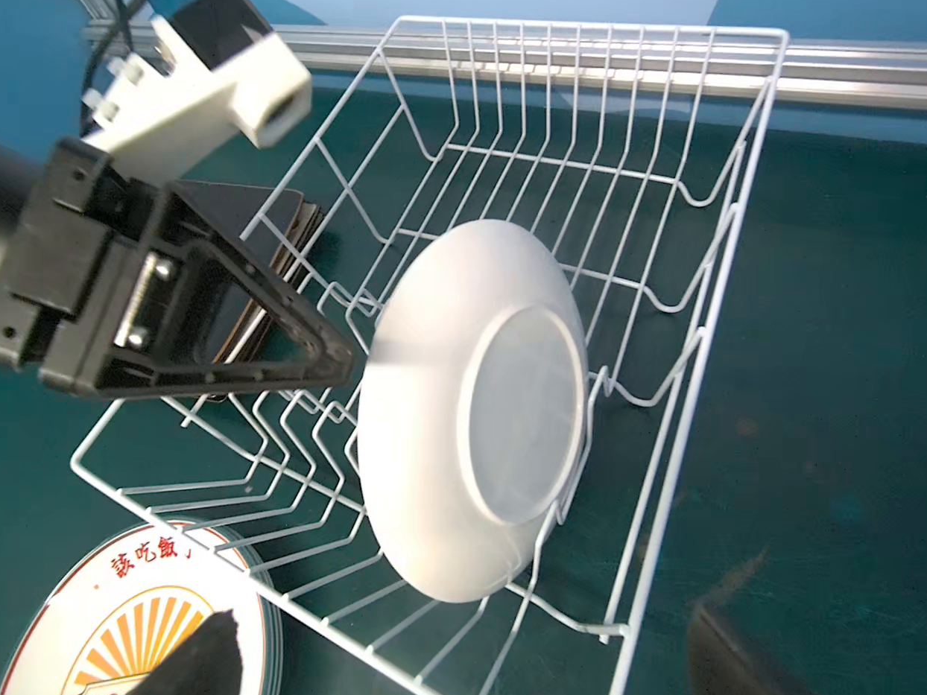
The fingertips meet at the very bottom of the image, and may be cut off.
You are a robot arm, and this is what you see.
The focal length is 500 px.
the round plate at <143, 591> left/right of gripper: Left.
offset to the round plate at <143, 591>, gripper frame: 0.232 m to the left, 0.226 m down, 0.197 m forward.
